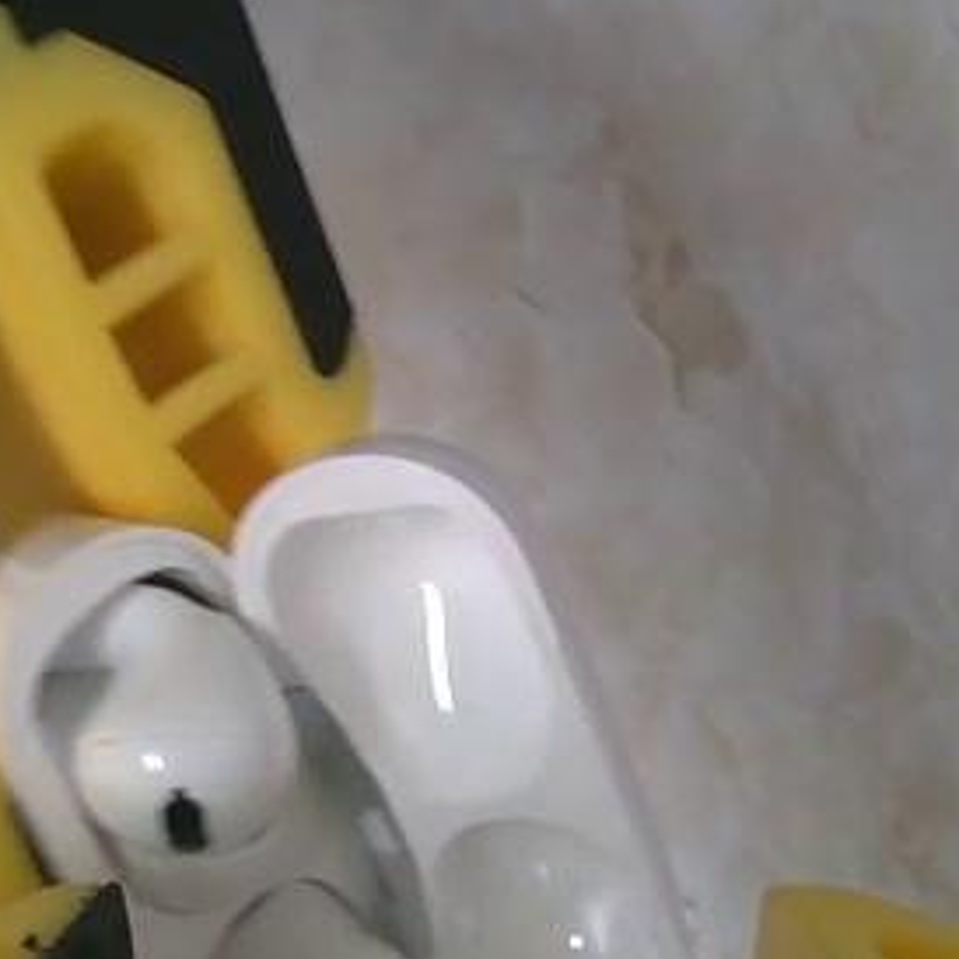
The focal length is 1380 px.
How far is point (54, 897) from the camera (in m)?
0.09
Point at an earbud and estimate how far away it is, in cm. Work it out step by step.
Position in the image: (180, 754)
Edge pixels: (168, 856), (211, 607)
Size in pixels = √((211 − 168)² + (856 − 607)²) = 253 px
Real size ≈ 1.7 cm
Distance = focal length × real size / size in pixels = 1380 × 1.7 / 253 = 9.3 cm
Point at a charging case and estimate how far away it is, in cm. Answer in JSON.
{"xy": [470, 813], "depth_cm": 10.3}
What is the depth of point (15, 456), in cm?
11.3
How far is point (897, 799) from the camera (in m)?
0.38
